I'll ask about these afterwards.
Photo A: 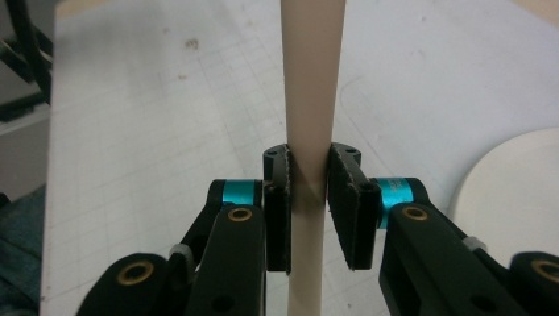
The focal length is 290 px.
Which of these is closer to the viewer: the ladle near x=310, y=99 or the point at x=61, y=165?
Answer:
The ladle near x=310, y=99
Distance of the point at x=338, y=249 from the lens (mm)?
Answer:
197 millimeters
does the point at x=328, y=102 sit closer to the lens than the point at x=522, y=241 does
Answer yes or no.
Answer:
Yes
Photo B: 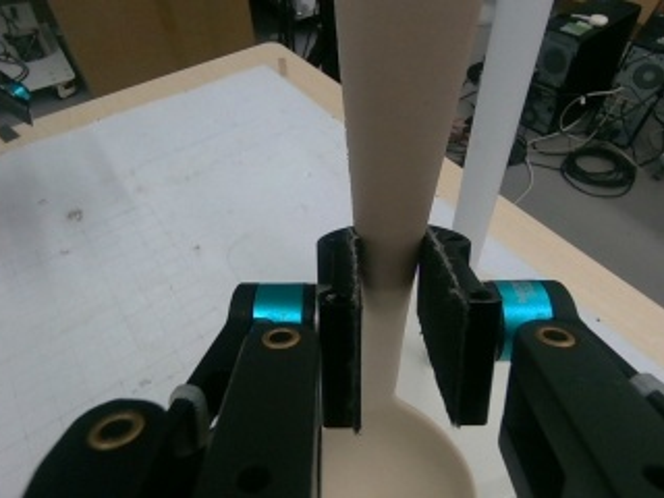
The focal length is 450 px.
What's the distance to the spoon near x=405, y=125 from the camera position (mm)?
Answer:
73 millimeters
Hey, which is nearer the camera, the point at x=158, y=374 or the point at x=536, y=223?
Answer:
The point at x=158, y=374
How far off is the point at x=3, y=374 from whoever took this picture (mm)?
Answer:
379 millimeters
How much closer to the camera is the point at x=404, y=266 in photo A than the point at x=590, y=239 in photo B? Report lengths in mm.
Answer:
1201 millimeters
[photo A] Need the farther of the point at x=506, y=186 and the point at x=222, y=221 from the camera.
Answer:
The point at x=506, y=186
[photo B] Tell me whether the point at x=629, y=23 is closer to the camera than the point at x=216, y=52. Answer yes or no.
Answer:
Yes
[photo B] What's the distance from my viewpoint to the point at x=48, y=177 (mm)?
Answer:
551 millimeters
